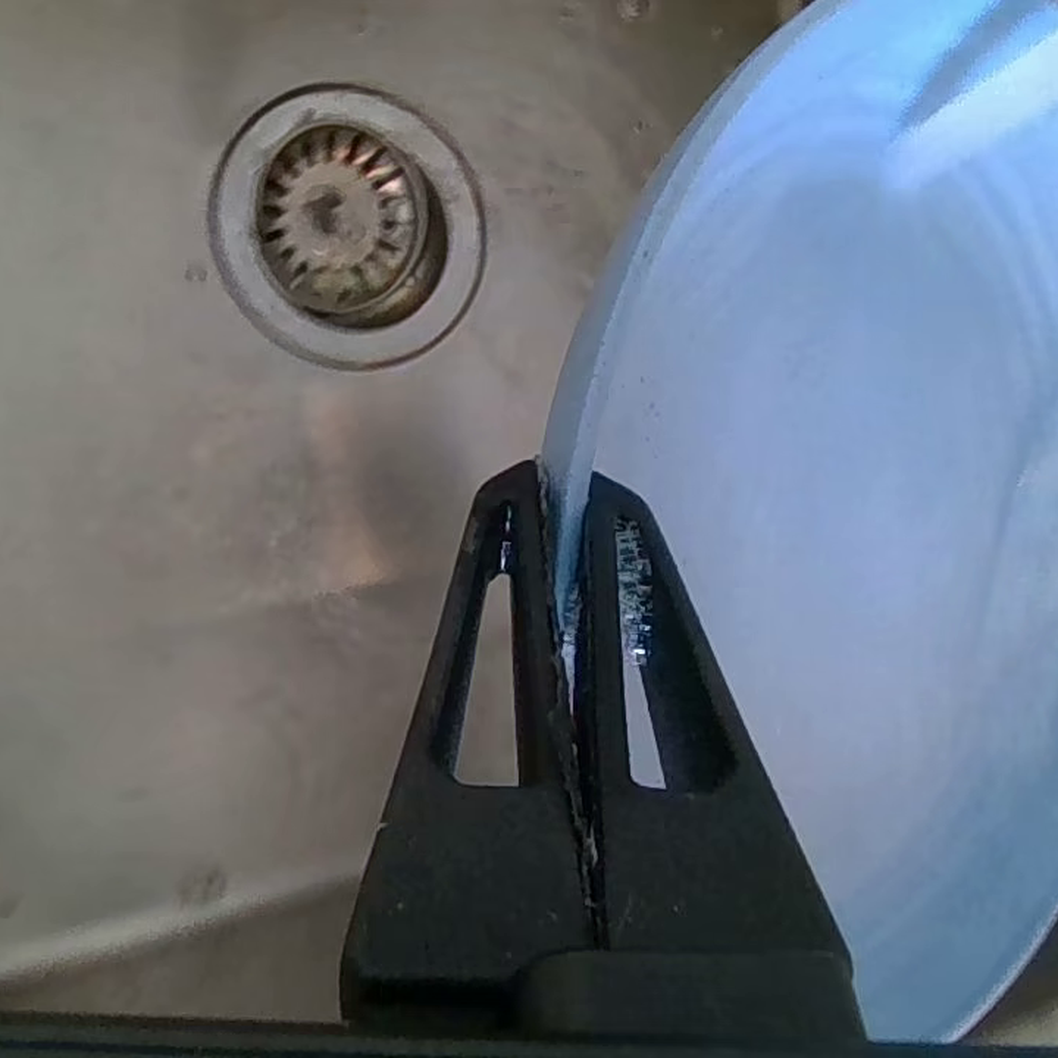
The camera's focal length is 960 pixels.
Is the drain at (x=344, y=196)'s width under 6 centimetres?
No

